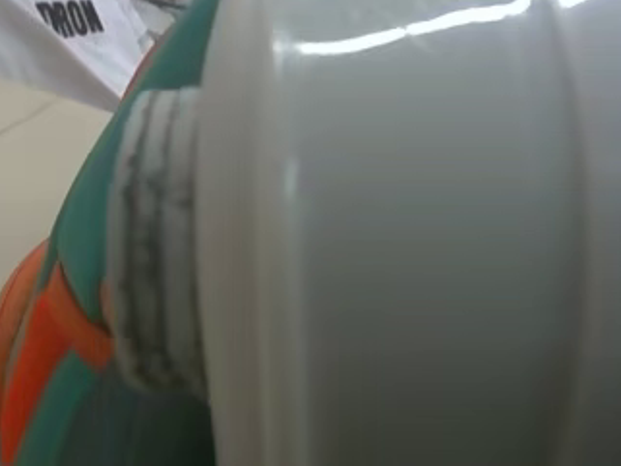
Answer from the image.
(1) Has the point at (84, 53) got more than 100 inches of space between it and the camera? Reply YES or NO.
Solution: NO
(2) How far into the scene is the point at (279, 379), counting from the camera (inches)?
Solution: 2.1 inches
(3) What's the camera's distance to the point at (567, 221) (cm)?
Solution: 5.3 centimetres
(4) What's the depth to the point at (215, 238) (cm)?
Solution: 5.5 centimetres
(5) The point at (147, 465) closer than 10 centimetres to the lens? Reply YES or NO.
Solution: YES
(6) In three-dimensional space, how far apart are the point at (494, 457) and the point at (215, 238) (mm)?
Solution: 25 millimetres
